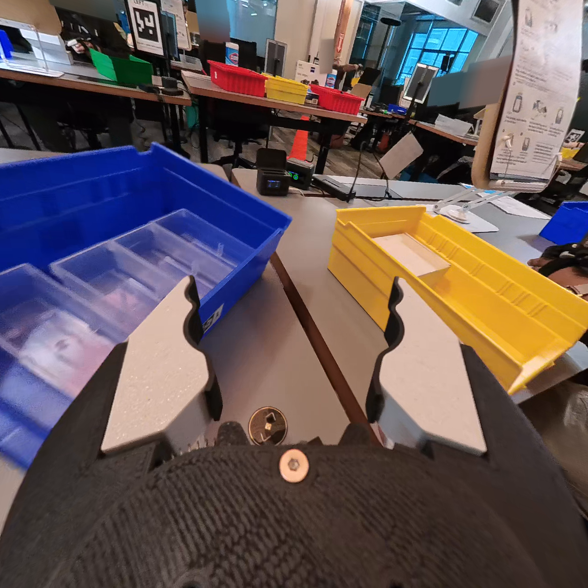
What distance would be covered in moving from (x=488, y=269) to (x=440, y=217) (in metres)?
0.117

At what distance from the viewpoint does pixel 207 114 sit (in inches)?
64.86

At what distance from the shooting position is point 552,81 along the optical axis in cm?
54.6

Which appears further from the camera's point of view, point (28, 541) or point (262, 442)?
point (262, 442)

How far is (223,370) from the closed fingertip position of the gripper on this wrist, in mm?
153

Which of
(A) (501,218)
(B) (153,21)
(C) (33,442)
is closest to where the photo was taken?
(C) (33,442)

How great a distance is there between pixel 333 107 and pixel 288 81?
1.167 feet

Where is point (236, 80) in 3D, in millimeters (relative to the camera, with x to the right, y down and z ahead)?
(-339, -1269, 1465)

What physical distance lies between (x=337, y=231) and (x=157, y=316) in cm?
32.1

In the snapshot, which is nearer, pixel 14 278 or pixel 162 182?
pixel 14 278

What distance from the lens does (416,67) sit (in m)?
2.647

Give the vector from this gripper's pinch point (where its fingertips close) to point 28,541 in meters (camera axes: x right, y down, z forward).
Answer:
(-0.046, 0.058, -0.110)

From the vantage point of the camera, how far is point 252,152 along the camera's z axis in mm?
3256

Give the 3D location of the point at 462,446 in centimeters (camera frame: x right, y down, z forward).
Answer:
(3.9, 3.5, 5.7)

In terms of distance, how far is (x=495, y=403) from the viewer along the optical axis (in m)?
0.066

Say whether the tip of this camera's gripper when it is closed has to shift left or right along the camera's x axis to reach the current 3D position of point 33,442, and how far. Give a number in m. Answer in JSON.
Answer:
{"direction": "left", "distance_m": 0.151}

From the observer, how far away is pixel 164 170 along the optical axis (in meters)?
0.346

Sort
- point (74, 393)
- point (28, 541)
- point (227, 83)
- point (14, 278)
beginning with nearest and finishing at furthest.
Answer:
point (28, 541), point (74, 393), point (14, 278), point (227, 83)

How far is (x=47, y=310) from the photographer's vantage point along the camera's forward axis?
238 mm

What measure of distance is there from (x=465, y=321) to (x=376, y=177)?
12.687ft

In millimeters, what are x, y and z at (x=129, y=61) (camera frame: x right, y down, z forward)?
(-886, -1253, 1330)

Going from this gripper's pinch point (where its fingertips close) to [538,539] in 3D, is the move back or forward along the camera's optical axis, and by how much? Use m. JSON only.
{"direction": "back", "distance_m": 0.109}

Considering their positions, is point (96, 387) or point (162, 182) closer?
point (96, 387)

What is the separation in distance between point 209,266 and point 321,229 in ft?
0.956

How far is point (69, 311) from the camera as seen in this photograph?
0.241 m

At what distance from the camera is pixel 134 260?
0.279 m

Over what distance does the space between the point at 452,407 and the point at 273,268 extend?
1.138 ft
